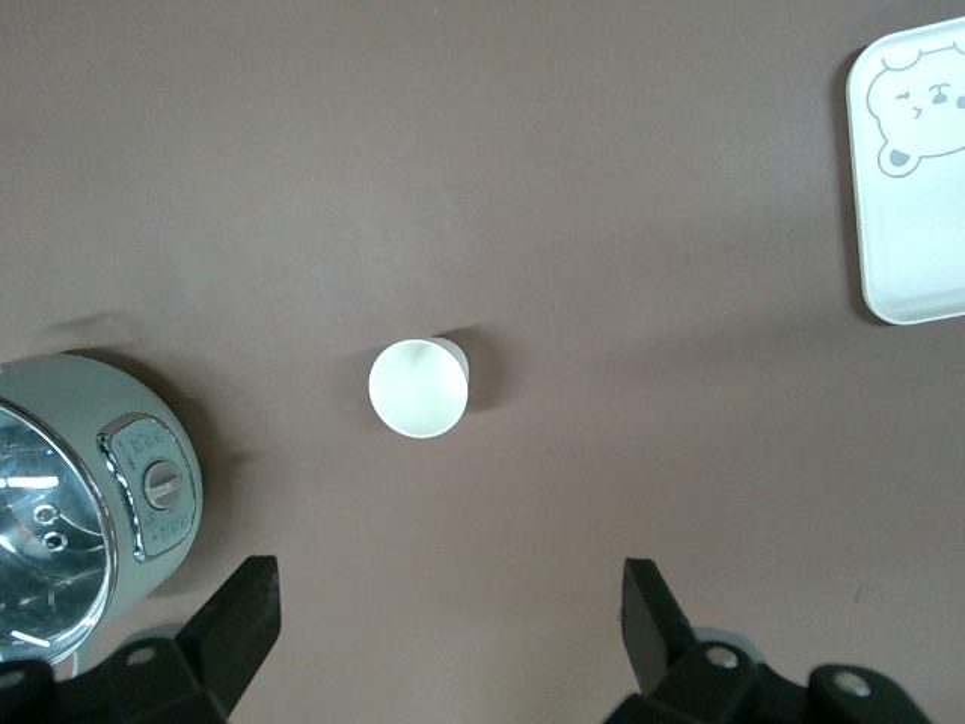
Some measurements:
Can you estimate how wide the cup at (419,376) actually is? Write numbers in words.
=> Seventy-six millimetres
